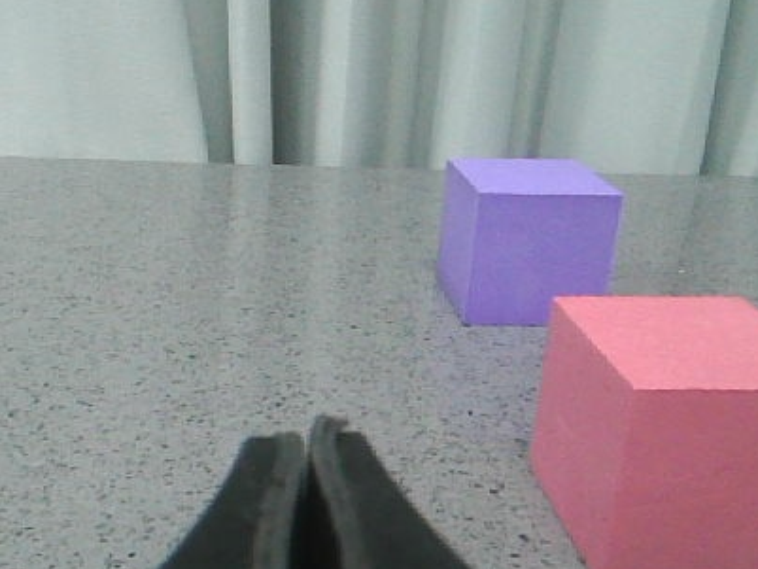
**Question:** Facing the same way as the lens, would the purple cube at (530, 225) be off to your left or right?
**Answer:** Right

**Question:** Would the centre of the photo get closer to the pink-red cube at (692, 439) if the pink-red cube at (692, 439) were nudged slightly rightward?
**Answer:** No

